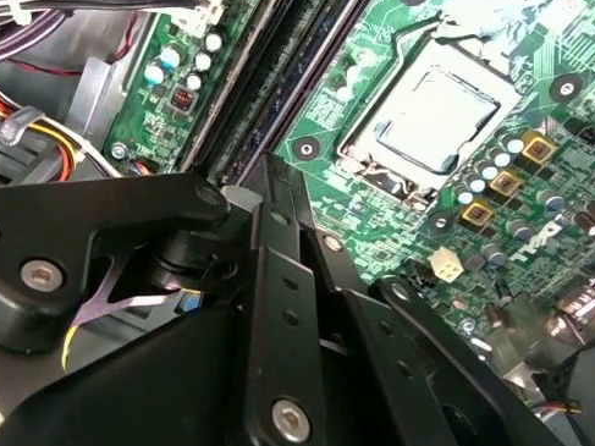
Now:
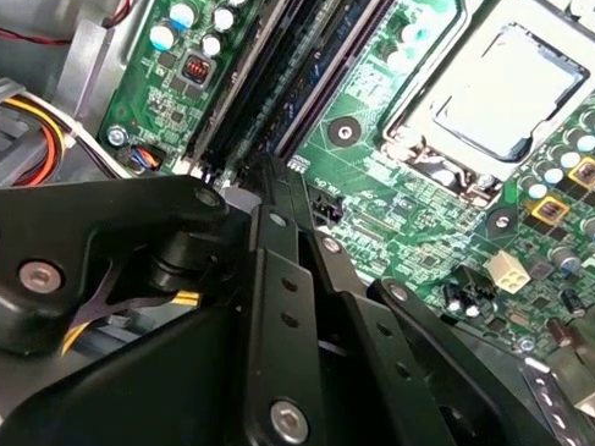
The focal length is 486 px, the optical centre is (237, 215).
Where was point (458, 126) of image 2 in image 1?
[398, 145]
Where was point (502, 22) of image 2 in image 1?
[428, 63]
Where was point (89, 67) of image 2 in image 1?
[96, 95]
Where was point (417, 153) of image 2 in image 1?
[366, 166]
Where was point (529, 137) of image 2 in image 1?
[456, 154]
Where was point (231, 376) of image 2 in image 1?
on the gripper
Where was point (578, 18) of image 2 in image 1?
[488, 61]
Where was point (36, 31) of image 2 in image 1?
[51, 63]
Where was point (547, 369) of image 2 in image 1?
[490, 348]
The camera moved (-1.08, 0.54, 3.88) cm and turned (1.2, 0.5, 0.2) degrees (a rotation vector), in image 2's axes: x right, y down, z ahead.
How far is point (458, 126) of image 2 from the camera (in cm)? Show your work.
Same point in image 1: (398, 145)
Lens distortion: small
Corrected for the turn = (398, 145) rotated by (-1.2, -0.5, -0.2) degrees = (393, 155)
Parallax in x = 393 − 458 = -65 px
Pixels from centre = 393 − 237 = 156 px
Depth = (focal length × move right − pixels from centre × move ahead) ÷ parallax = (486 × (-1.08) − 156 × 3.88) ÷ (-65) = (-524.88 − 605.28) ÷ (-65) = -1130.16 ÷ (-65) = 17.4 cm
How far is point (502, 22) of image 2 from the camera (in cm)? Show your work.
Same point in image 1: (428, 63)
Lens distortion: small
Corrected for the turn = (428, 63) rotated by (-1.2, -0.5, -0.2) degrees = (421, 74)
Parallax in x = 421 − 502 = -81 px
Pixels from centre = 421 − 237 = 184 px
Depth = (focal length × move right − pixels from centre × move ahead) ÷ parallax = (486 × (-1.08) − 184 × 3.88) ÷ (-81) = (-524.88 − 713.92) ÷ (-81) = -1238.8 ÷ (-81) = 15.3 cm
